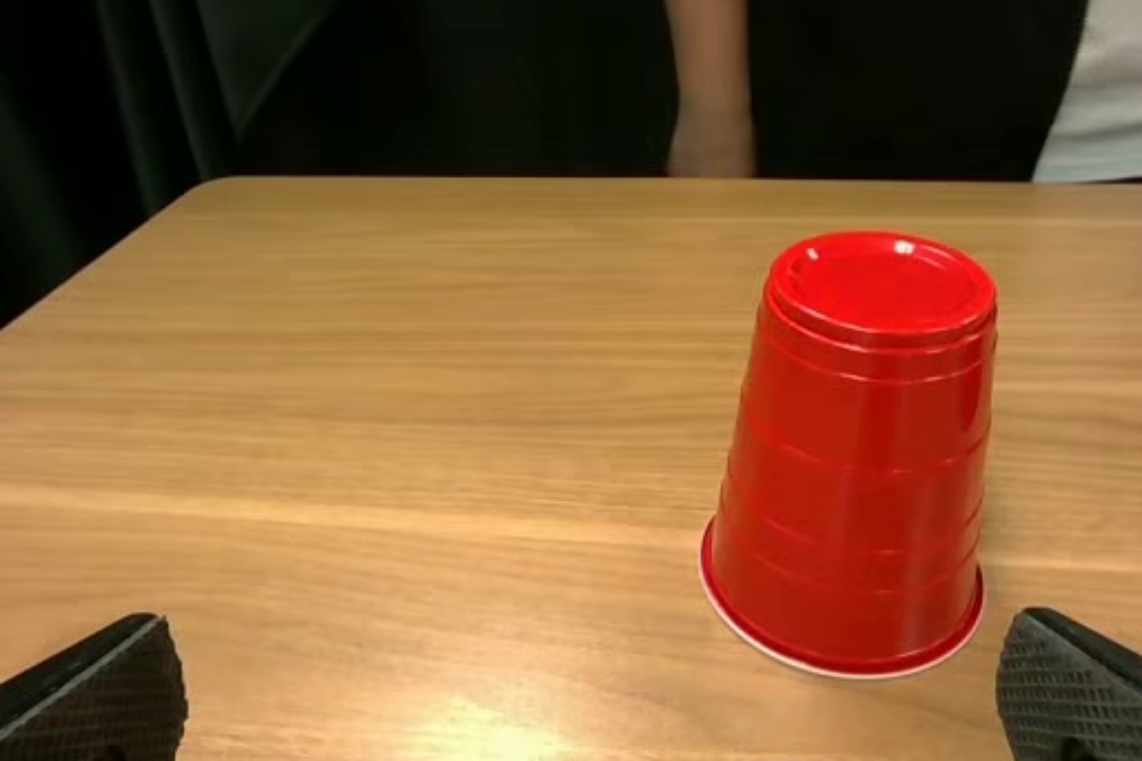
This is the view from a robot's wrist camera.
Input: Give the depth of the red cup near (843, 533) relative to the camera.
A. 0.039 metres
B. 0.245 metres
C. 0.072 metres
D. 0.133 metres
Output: B
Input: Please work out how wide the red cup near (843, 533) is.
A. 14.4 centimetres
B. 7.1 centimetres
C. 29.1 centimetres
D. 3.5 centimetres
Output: B
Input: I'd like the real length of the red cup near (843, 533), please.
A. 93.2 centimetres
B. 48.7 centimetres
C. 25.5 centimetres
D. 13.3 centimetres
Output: D
